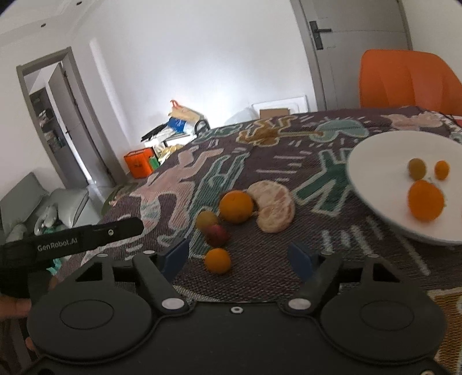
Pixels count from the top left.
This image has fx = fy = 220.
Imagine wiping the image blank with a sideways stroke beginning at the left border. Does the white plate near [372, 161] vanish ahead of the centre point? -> no
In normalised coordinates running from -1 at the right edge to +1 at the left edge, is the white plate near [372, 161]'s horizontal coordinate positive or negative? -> negative
